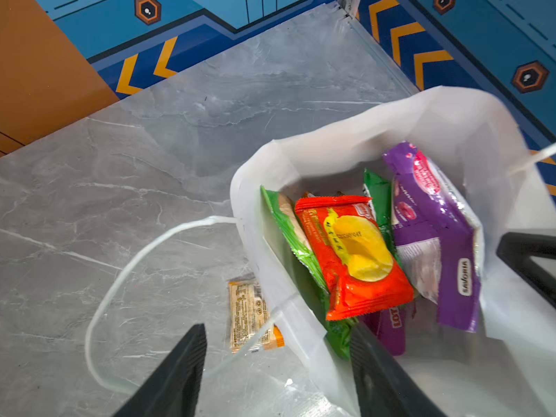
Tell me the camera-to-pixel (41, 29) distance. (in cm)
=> 35.3
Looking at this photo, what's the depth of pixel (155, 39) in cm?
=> 44.6
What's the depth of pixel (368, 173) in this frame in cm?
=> 23.2
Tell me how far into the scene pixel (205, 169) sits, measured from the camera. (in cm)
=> 44.1
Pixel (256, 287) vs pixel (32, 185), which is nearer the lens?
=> pixel (256, 287)
